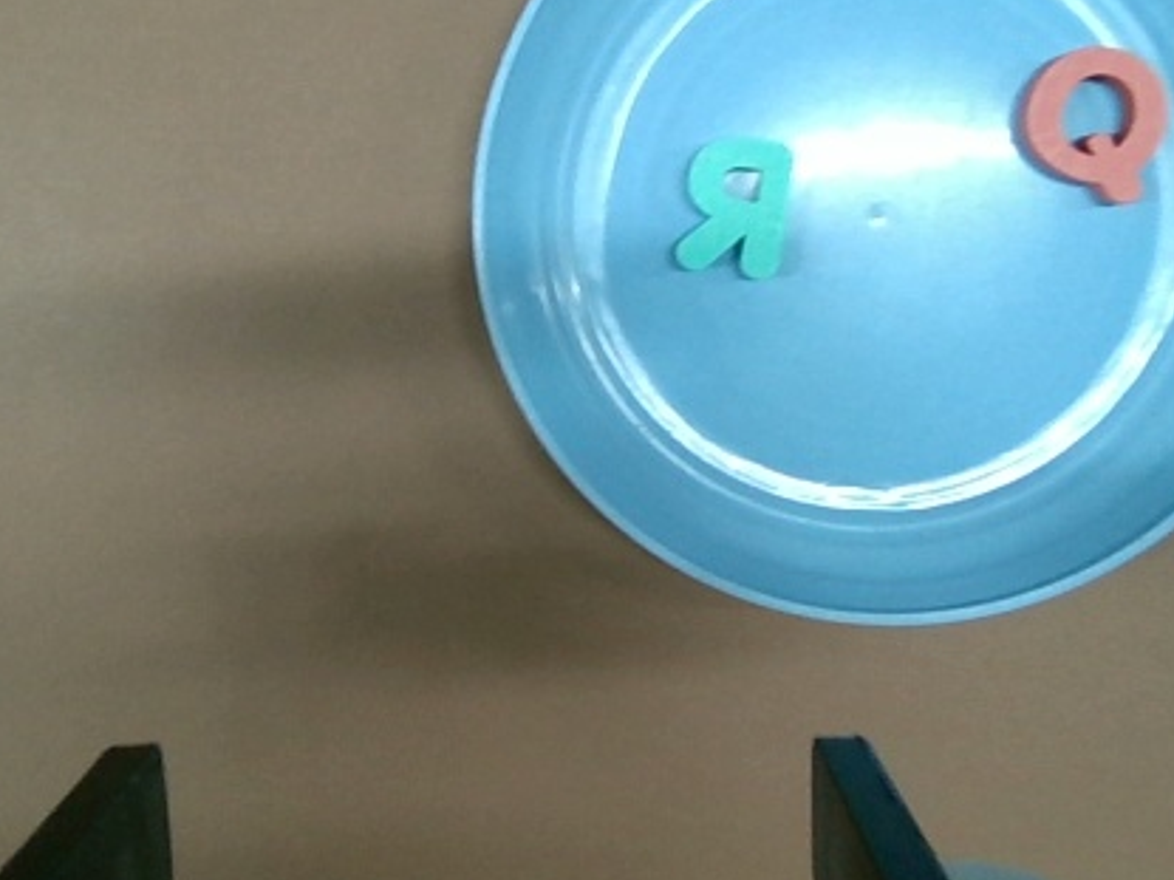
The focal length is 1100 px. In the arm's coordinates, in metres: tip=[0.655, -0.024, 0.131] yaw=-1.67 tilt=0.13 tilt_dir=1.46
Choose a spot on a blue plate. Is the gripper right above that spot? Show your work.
Blue plate: pixel (926, 408)
Where the gripper would land: (585, 519)
Gap right in the image: about 0.087 m
Gap up in the image: about 0.032 m
Image right, in the arm's axes = (cos(yaw), sin(yaw)) = (cos(-1.67), sin(-1.67)) = (-0.099, -0.995)
Image up, in the arm's axes = (-sin(yaw), cos(yaw)) = (0.995, -0.099)
Move = gap right * image right + gap up * image up = 0.087 * (-0.099, -0.995) + 0.032 * (0.995, -0.099) = (0.023, -0.090) m
Goal = tip + move = (0.655, -0.024) + (0.023, -0.090) = (0.678, -0.114) m
Length of the move = sqrt(0.023^2 + (-0.090)^2) = 0.093 m
Lined up (within 0.02 m)? 0.093 >= 0.02, so no
